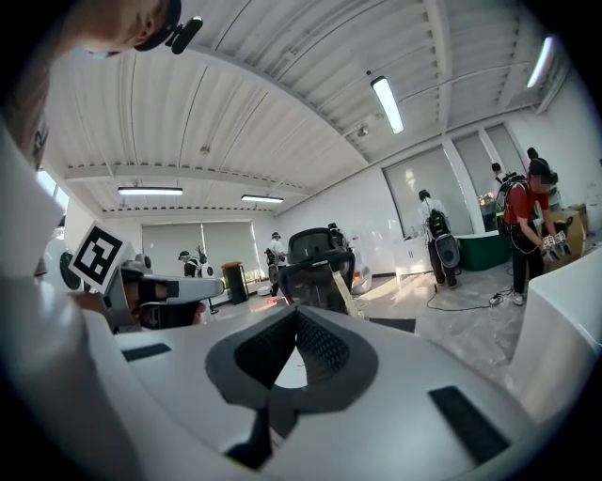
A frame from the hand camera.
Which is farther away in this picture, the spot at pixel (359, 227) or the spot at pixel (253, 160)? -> the spot at pixel (359, 227)
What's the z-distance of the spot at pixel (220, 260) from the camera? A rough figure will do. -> 3.8 metres
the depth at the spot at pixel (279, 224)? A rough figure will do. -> 4.9 metres
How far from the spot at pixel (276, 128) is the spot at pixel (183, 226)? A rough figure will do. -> 3.6 metres
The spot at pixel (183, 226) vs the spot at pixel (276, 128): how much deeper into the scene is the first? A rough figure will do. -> 1.6 metres
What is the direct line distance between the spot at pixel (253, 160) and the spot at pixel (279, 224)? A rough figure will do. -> 2.7 metres
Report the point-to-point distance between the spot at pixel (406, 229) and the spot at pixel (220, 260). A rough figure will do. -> 4.9 metres
